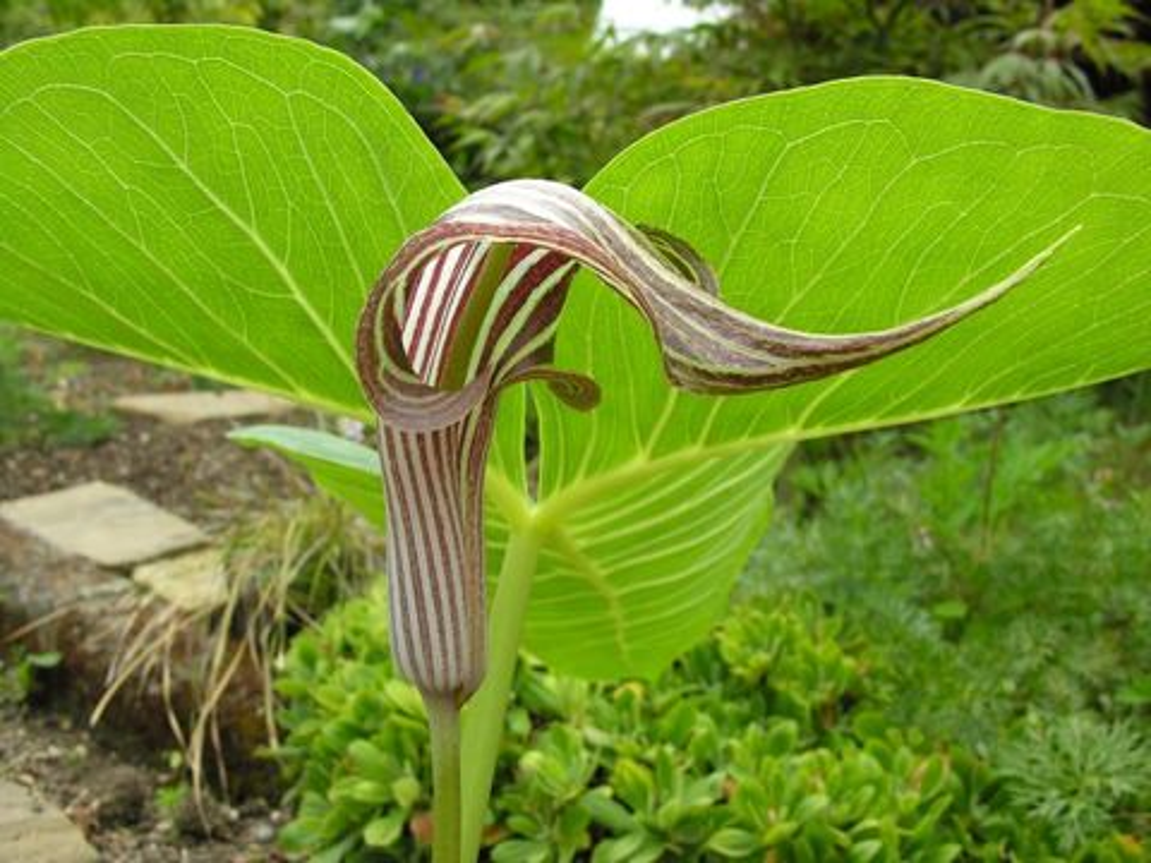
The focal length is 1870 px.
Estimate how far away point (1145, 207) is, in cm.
40.2
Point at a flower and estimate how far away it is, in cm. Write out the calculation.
Pixel: (507, 339)
Edge pixels: (387, 483), (1053, 248)
Span in pixels = √((1053 - 387)² + (483 - 248)²) = 706 px
Physical span ≈ 15.0 cm
Depth = focal length × physical span / span in pixels = 1870 × 15.0 / 706 = 39.7 cm
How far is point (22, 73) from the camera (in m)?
0.402
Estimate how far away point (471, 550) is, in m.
0.410
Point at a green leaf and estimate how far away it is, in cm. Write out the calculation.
Pixel: (327, 463)
Edge pixels: (236, 430), (382, 495)
Span in pixels = √((382 - 236)² + (495 - 430)²) = 160 px
Physical span ≈ 4.5 cm
Depth = focal length × physical span / span in pixels = 1870 × 4.5 / 160 = 52.6 cm
